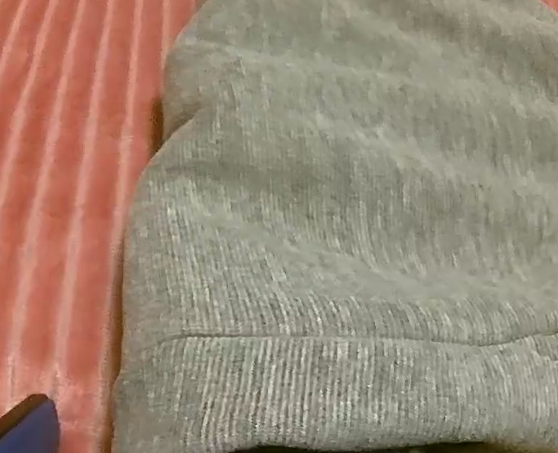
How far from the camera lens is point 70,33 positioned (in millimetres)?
257

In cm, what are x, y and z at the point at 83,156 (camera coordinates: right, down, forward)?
(-7.2, -2.7, 22.2)

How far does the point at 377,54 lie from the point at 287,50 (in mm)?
35

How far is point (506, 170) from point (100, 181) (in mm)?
146

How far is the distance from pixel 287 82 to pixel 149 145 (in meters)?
0.065

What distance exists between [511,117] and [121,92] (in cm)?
15.4

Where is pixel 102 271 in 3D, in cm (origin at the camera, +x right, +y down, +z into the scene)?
(-5.8, 1.5, 19.9)

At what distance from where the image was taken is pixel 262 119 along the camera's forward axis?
180 millimetres

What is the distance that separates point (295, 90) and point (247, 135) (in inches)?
1.18

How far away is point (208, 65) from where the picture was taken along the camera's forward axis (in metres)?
0.200

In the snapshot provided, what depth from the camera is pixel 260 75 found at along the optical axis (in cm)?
19.7

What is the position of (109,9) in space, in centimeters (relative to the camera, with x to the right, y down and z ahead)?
(-7.8, -10.5, 27.5)

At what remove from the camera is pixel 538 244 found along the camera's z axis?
199 mm

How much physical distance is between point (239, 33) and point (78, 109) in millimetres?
70

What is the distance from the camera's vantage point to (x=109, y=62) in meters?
0.251

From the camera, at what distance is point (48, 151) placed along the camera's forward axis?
0.219 metres

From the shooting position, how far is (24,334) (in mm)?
178

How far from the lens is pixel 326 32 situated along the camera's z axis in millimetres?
230
